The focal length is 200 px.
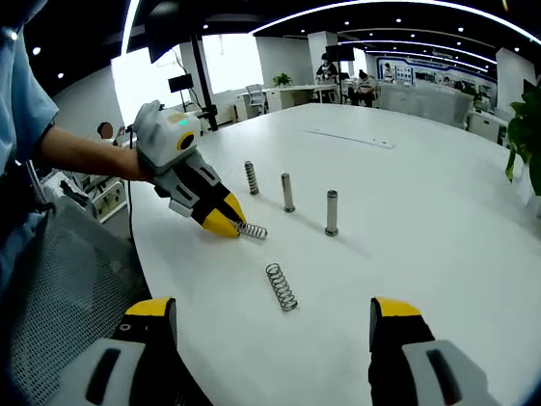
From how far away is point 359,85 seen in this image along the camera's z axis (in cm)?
341.8

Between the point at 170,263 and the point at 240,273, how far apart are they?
0.10 meters

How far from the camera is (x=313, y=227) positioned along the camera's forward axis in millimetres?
261

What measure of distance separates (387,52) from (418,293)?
24.939 feet

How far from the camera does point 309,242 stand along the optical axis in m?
0.24

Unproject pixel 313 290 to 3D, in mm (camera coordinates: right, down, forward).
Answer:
(42, 86, 184)

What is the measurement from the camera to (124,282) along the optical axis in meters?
0.21

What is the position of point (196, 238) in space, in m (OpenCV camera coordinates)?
(-0.108, 0.052, 0.279)

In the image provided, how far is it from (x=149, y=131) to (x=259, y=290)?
208 mm

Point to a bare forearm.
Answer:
[89,155]

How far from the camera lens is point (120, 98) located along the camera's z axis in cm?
292.2

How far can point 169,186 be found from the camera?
23.1 cm

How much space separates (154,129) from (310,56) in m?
6.94

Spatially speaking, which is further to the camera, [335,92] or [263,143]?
[335,92]

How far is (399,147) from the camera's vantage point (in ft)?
1.47

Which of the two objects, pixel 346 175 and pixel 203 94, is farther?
pixel 203 94

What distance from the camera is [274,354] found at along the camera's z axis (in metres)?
0.14

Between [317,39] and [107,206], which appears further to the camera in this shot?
[317,39]
